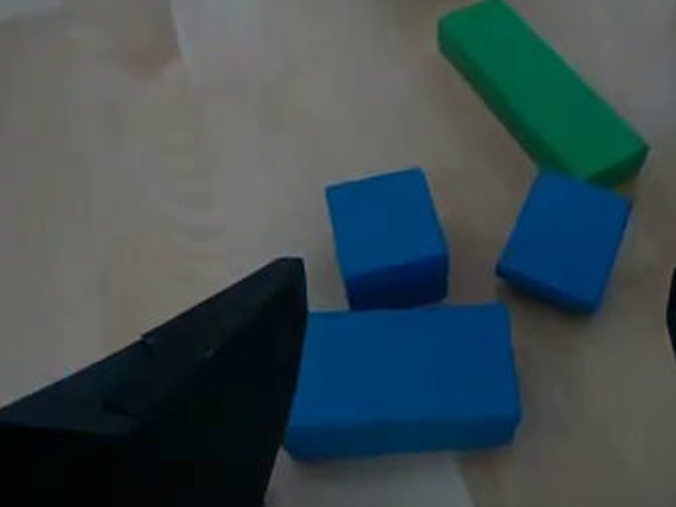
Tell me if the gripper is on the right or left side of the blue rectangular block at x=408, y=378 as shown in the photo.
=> right
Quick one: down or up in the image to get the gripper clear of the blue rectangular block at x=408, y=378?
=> up
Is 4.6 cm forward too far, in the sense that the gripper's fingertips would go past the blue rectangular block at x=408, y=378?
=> Yes
